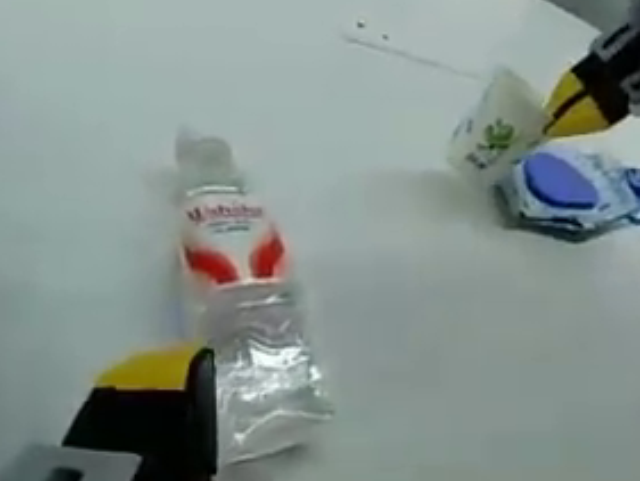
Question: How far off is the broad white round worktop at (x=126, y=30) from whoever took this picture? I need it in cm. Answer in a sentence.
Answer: Measured from the camera, the broad white round worktop at (x=126, y=30) is 34.5 cm away.

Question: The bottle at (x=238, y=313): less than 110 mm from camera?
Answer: Nope

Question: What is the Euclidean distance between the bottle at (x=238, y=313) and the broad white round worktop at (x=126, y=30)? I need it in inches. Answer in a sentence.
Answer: The broad white round worktop at (x=126, y=30) lies at a distance from the bottle at (x=238, y=313) of about 10.7 in.

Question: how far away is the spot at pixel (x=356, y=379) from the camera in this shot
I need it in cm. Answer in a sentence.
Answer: The range from the camera to the spot at pixel (x=356, y=379) is 25.6 cm.

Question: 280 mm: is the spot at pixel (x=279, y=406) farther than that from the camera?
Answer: Nope

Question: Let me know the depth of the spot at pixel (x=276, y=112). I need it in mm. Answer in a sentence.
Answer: The spot at pixel (x=276, y=112) has a depth from the camera of 365 mm.

